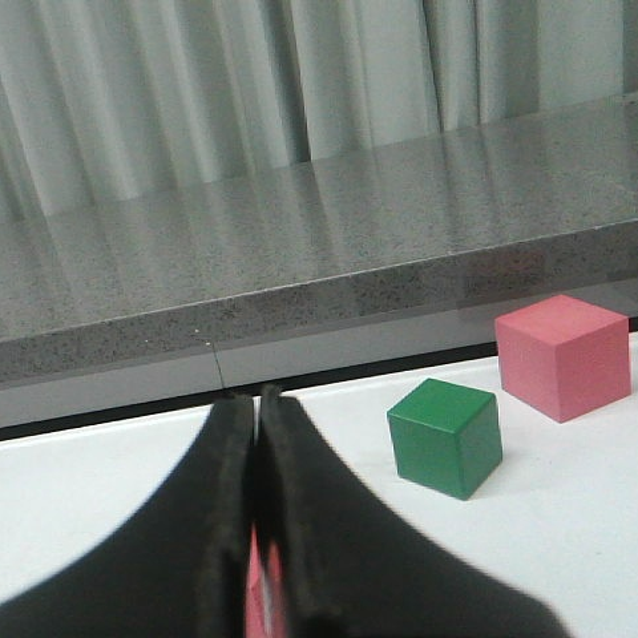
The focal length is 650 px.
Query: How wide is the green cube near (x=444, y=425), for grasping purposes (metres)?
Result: approx. 0.072 m
